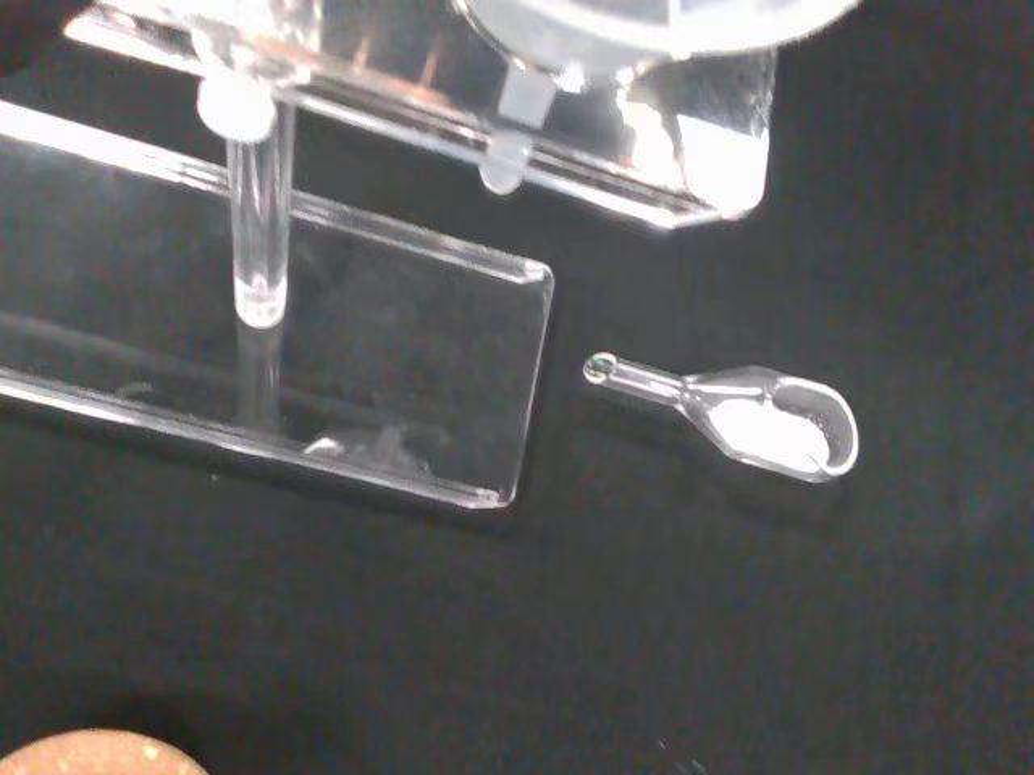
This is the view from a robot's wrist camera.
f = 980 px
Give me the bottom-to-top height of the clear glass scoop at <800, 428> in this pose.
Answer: Approximately 0.024 meters
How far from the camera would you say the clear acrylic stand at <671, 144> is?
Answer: Approximately 0.179 meters
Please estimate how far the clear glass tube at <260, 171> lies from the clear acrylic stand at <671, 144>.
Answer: Approximately 0.116 meters
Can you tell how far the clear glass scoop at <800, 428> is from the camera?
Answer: Approximately 0.372 meters
